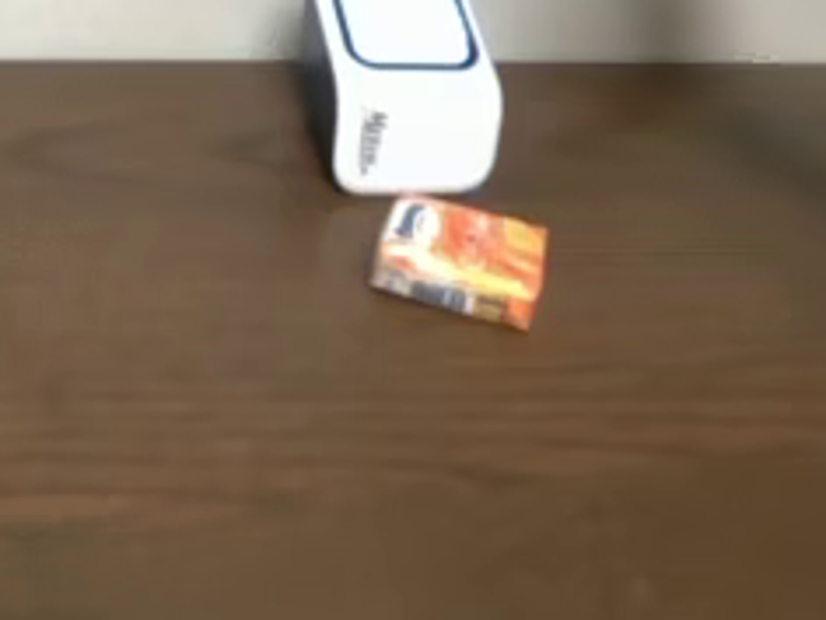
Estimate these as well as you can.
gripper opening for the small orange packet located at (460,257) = 8 centimeters
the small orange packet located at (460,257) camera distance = 53 centimeters
